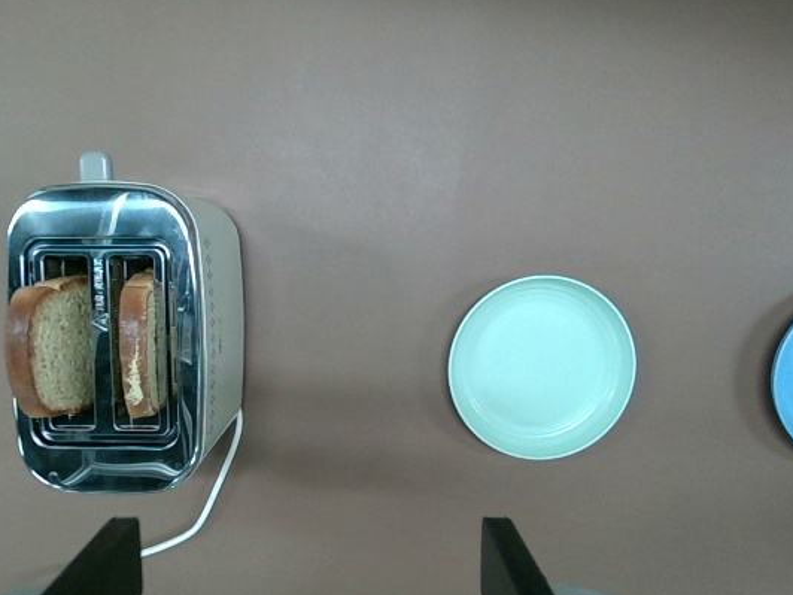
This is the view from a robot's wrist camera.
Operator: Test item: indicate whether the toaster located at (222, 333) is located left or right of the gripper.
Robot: Hmm, left.
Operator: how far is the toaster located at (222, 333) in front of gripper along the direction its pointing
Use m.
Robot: The toaster located at (222, 333) is 0.365 meters ahead.
